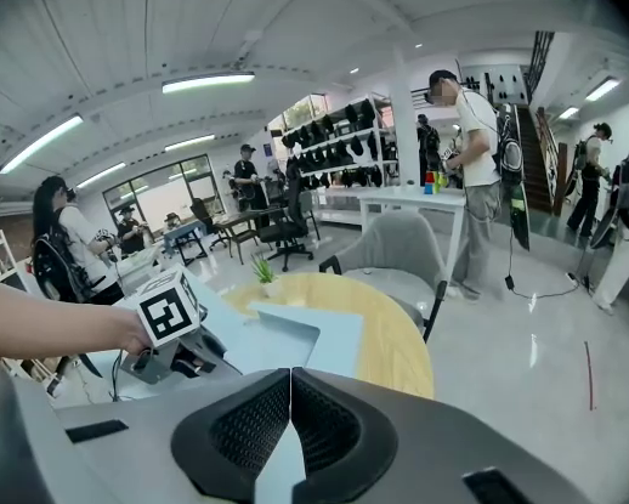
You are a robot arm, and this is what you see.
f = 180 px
Along the viewing direction, how far away is the point near (310, 328), in inches? Answer: 11.7 in.
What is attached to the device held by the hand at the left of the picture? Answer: A white cube with black marker patterns
please estimate depth for the spot at (284, 241)
[inches] Answer: 87.6 in.
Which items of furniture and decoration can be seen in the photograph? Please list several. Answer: Chairs, tables, shelves, a small potted plant
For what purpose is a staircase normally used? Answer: A staircase is normally used for walking between different floors of a building.
What distance separates the spot at (458, 260) from the camera, in inches? Answer: 52.0 in.
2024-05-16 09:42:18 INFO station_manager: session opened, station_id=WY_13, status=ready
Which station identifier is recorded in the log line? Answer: The recorded station identifier is WY_13.
